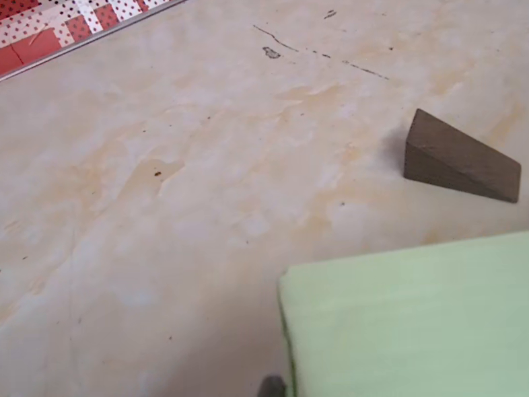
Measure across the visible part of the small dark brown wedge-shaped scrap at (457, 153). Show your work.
True size ~ 6.7 cm
Edge pixels: (405, 142), (521, 168)
Size in the image = sqrt((521 - 405)**2 + (168 - 142)**2) = 119 px
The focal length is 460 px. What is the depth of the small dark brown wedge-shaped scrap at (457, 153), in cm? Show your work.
Distance from the camera = focal length * true size / size in the image = 460 * 6.7 / 119 = 25.9 cm
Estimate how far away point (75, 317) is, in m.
0.215
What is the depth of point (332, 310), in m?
0.087
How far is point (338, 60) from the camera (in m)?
0.357
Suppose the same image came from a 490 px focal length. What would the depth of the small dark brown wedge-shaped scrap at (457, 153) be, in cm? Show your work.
Distance from the camera = focal length * true size / size in the image = 490 * 6.7 / 119 = 27.6 cm
